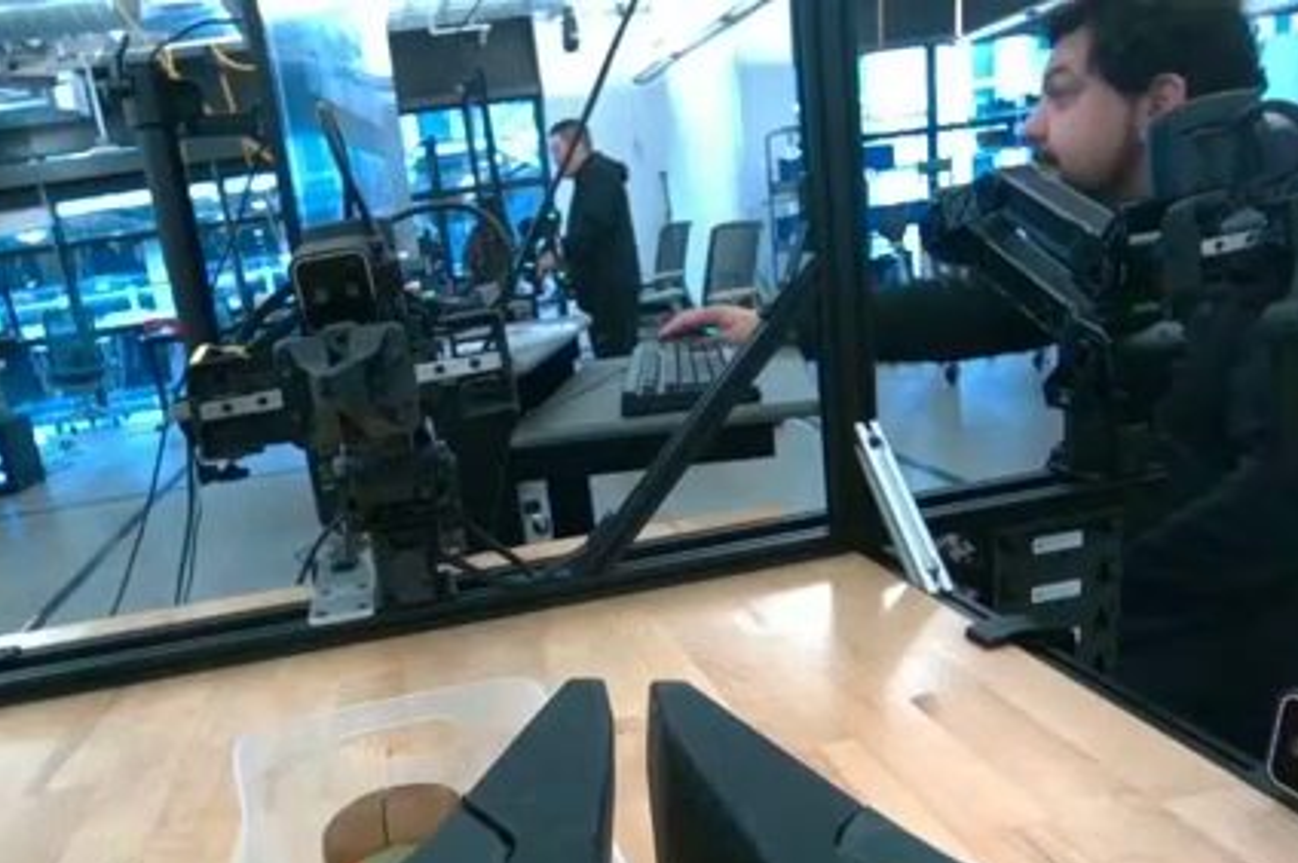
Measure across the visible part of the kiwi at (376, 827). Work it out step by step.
Actual size ≈ 5.9 cm
Opposite edges: (324, 855), (449, 790)
Size in the image = √((449 − 324)² + (855 − 790)²) = 141 px
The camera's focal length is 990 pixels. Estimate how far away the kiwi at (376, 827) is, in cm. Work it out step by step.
Depth = focal length × actual size ÷ size in the image = 990 × 5.9 ÷ 141 = 41.4 cm
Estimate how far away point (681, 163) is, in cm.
483.0
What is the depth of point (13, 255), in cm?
483.4
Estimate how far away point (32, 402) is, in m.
5.079
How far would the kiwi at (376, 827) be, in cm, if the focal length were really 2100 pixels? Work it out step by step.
Depth = focal length × actual size ÷ size in the image = 2100 × 5.9 ÷ 141 = 87.9 cm
